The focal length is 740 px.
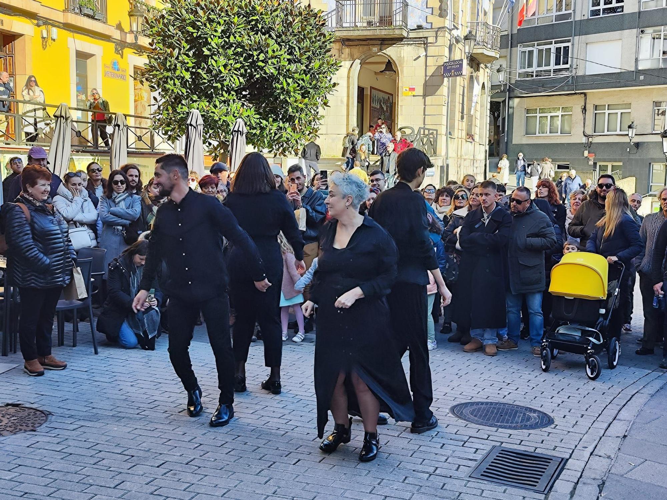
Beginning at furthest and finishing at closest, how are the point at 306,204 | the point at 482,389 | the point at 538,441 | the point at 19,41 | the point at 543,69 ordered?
1. the point at 543,69
2. the point at 19,41
3. the point at 306,204
4. the point at 482,389
5. the point at 538,441

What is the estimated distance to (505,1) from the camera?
1529 inches

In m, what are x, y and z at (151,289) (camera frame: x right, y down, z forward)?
(-2.17, 0.47, 8.84)

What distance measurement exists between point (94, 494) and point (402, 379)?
210cm

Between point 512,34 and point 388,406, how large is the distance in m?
43.4

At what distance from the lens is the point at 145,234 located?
8.20 m

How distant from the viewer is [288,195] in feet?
29.2

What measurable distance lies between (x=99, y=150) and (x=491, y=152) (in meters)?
32.0

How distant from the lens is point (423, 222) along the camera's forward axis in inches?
220

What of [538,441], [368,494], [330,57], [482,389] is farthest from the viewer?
[330,57]

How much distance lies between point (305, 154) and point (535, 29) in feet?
86.4

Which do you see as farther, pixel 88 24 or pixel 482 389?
pixel 88 24

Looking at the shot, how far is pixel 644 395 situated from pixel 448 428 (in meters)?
2.30

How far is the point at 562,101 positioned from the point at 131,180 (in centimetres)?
3775

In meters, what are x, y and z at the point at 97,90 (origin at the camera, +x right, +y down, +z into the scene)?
(-7.32, -4.94, 22.98)

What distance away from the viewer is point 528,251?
28.3 feet

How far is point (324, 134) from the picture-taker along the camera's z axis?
99.7ft

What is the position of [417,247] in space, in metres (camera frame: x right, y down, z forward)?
(0.63, -0.02, 5.55)

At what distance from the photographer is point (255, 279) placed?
574cm

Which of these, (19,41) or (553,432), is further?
(19,41)

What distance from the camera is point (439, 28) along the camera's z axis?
29.9 meters

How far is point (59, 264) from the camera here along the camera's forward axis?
6926 mm

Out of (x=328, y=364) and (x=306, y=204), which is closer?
(x=328, y=364)
